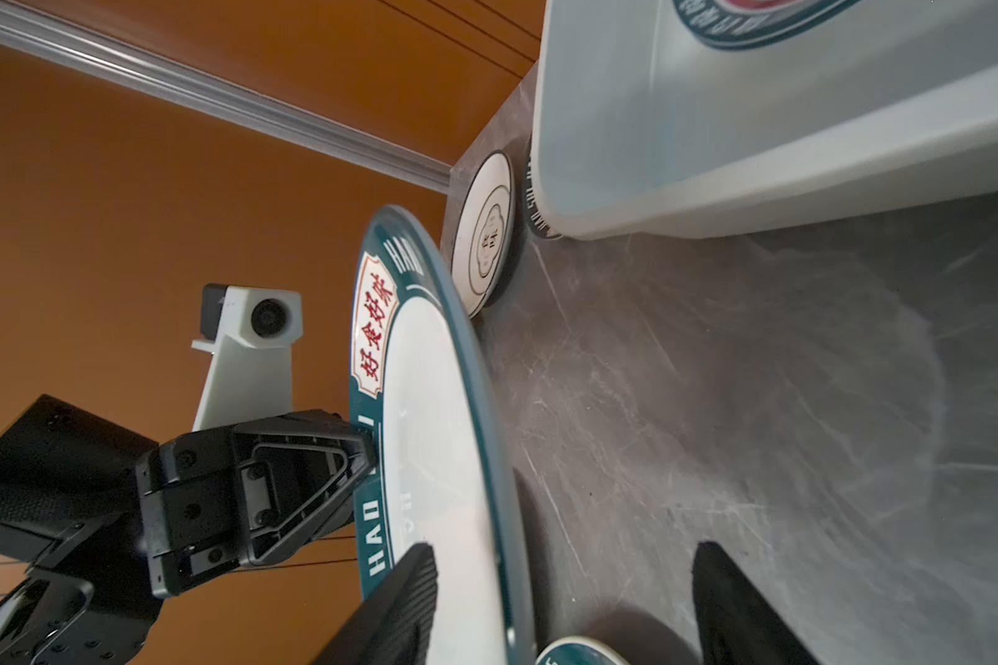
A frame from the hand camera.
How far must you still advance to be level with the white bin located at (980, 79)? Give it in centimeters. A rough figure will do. 2
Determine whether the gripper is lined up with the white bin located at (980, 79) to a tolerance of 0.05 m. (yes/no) No
